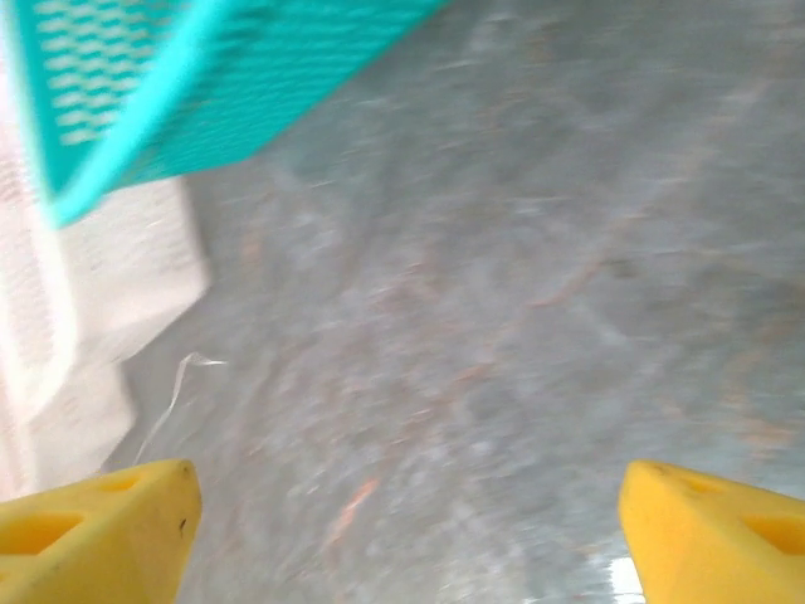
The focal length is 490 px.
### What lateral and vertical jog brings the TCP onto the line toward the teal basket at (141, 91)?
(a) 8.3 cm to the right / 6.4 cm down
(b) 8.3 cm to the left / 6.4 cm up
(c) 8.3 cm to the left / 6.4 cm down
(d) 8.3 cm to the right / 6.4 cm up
b

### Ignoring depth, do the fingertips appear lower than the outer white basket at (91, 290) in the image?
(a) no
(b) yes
b

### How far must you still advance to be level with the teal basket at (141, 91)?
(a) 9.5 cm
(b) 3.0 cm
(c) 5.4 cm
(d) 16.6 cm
a

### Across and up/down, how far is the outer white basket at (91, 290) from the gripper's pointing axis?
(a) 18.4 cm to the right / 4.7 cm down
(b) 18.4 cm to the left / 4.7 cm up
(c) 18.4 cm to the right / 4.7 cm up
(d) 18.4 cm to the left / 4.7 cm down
d

